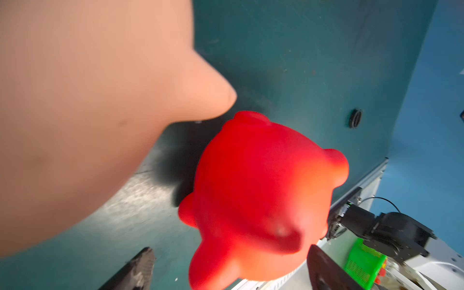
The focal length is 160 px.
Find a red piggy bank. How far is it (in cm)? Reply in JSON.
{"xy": [257, 206], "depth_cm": 9.1}
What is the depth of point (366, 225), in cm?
38.8
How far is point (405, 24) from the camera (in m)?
0.31
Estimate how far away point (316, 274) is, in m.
0.08
